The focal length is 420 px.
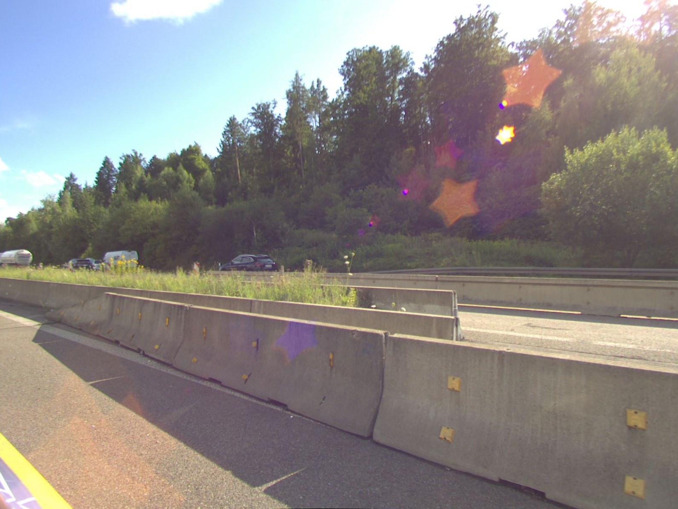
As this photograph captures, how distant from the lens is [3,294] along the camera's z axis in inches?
679

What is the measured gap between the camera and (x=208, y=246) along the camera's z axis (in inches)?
1857

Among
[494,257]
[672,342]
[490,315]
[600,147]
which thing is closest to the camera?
[672,342]

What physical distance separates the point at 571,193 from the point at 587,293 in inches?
507

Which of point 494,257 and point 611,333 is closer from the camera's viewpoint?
point 611,333

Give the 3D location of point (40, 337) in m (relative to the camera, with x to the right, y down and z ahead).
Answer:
(-5.97, 1.60, 8.29)

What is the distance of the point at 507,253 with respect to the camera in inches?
1180

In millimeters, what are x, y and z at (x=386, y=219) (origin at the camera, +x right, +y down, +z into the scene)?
(4734, -3449, 42540)

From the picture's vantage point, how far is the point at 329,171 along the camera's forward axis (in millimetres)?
74875

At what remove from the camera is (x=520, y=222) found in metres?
37.7

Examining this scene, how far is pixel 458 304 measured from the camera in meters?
6.55

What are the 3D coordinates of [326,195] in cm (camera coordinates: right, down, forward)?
(-169, -797, 5855)

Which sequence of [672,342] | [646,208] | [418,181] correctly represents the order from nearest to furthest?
[672,342] → [646,208] → [418,181]

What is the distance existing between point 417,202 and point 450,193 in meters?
5.03

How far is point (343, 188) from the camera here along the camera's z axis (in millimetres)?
60939

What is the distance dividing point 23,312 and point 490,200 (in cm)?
3560

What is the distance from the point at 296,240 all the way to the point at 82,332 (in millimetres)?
34842

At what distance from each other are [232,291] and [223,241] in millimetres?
40335

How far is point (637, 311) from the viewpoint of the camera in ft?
30.1

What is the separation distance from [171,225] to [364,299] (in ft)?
157

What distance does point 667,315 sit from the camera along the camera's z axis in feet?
29.1

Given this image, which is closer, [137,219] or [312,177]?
[137,219]

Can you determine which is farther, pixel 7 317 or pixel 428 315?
pixel 7 317
